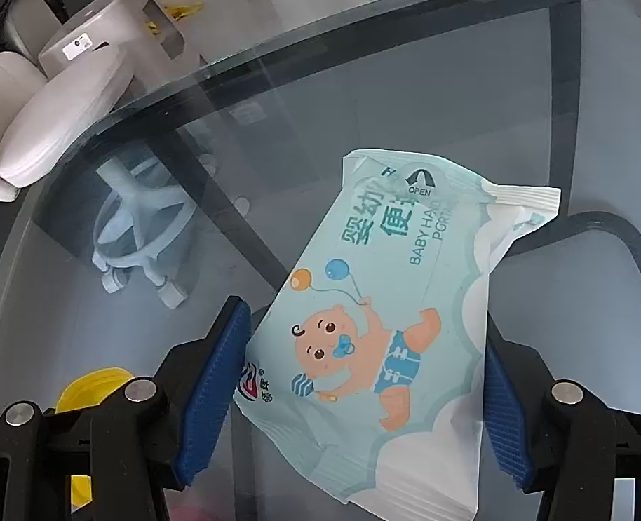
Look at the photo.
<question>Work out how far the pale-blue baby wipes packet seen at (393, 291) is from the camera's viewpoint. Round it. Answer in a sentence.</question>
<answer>The pale-blue baby wipes packet seen at (393, 291) has a depth from the camera of 10 cm.</answer>
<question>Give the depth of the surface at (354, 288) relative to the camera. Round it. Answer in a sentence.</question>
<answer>The scene depth at the surface at (354, 288) is 11 cm.</answer>
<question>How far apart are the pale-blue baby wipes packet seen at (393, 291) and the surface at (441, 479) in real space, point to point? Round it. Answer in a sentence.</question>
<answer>Going straight from the pale-blue baby wipes packet seen at (393, 291) to the surface at (441, 479) covers 5 cm.</answer>
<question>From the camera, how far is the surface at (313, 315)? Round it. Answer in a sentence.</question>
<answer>Seen from the camera, the surface at (313, 315) lies at a depth of 11 cm.</answer>
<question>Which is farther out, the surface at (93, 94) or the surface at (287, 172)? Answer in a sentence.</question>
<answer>Between the surface at (93, 94) and the surface at (287, 172), the more distant from the lens is the surface at (93, 94).</answer>
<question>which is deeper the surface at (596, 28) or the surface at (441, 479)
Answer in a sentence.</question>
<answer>Between the surface at (596, 28) and the surface at (441, 479), the one lying at greater depth is the surface at (596, 28).</answer>
